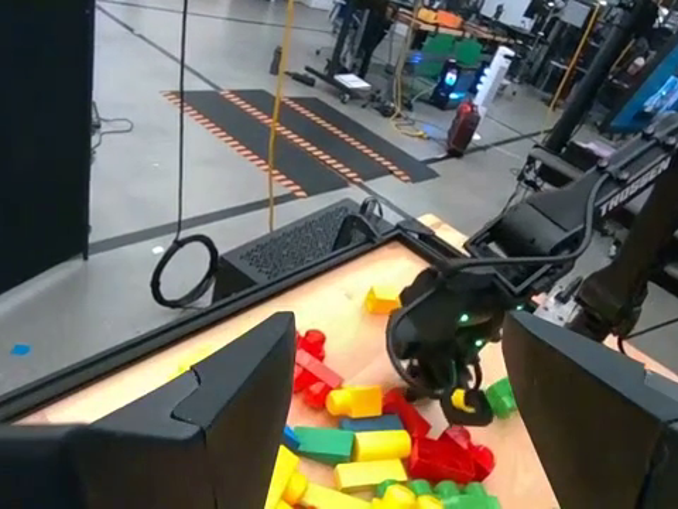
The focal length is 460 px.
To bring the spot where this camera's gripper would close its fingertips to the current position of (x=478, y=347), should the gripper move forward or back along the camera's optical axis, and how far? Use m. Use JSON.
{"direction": "forward", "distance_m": 0.372}

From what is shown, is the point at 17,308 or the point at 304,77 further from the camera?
the point at 304,77

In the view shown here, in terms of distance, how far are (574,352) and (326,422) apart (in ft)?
1.514

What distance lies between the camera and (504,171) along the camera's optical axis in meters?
4.043

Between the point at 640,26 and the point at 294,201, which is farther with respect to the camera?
the point at 294,201

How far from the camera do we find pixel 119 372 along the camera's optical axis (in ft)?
1.539

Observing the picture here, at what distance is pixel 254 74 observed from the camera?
4083mm

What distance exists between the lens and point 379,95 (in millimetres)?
4340

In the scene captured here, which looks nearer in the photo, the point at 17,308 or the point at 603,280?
the point at 603,280

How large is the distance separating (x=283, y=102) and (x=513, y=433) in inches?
139.85

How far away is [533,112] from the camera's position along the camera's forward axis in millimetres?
4905

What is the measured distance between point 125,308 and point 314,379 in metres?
1.279

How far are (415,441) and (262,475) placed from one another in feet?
1.427

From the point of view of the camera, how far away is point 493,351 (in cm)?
69.4

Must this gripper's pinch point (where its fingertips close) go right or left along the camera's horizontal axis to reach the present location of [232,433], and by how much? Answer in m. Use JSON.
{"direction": "left", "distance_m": 0.030}

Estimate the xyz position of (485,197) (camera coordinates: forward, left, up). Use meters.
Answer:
(3.427, -1.105, 0.431)

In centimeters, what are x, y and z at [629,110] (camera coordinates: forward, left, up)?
(108.6, -70.7, 34.9)

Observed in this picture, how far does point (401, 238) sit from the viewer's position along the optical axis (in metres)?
0.870

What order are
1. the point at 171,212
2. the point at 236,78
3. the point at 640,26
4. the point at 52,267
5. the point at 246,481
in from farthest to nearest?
the point at 236,78 → the point at 171,212 → the point at 52,267 → the point at 640,26 → the point at 246,481

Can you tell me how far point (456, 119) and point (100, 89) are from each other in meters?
2.662

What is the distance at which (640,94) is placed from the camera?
1043mm

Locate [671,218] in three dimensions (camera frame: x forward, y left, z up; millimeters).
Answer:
(546, -410, 44)

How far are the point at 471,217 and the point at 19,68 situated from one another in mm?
2552

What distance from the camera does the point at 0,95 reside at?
117.9 cm

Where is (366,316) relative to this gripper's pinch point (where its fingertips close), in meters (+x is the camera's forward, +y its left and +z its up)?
(0.560, -0.027, -0.070)

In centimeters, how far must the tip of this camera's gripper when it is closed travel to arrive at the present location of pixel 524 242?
34.9

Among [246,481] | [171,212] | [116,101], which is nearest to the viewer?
[246,481]
